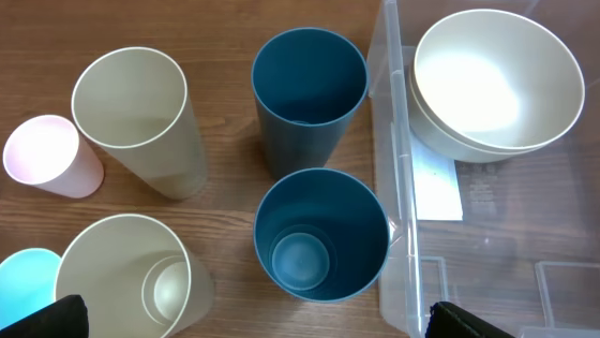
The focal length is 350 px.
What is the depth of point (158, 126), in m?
0.38
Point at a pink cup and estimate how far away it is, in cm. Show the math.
Position in the image: (50, 161)
Endpoints: (46, 189), (66, 119)
Size in the image = √((66 - 46)² + (189 - 119)²) = 73 px
Actual size ≈ 7.5 cm
Distance from the camera = focal length × actual size / size in the image = 350 × 7.5 / 73 = 36.0 cm
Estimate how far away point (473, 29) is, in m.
0.39
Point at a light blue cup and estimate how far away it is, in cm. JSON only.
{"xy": [19, 291], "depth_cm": 33.7}
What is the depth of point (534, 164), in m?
0.41
